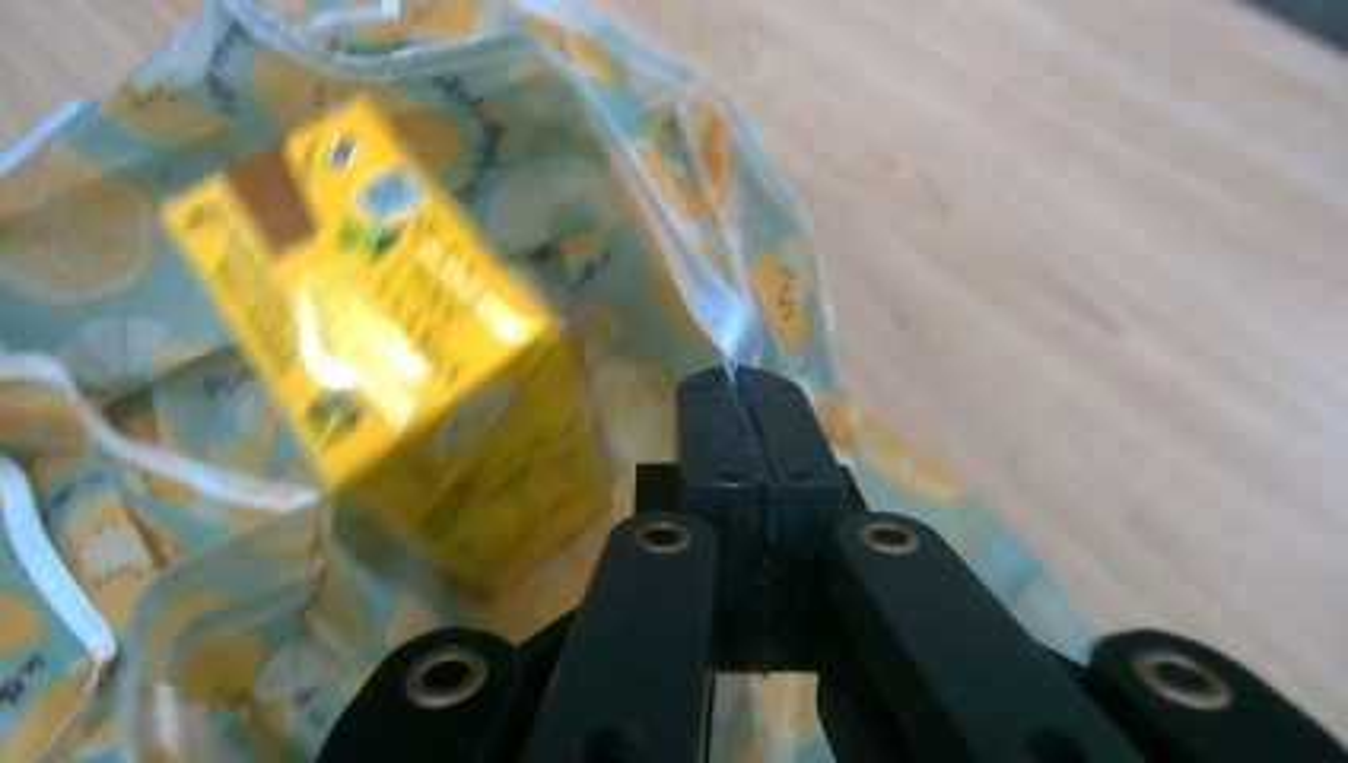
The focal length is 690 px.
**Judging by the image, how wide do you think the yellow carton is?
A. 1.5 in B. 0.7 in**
A

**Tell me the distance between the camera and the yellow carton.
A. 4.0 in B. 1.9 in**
A

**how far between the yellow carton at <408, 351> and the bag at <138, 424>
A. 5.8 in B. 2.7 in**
A

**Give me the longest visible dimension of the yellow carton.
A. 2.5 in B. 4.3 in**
B

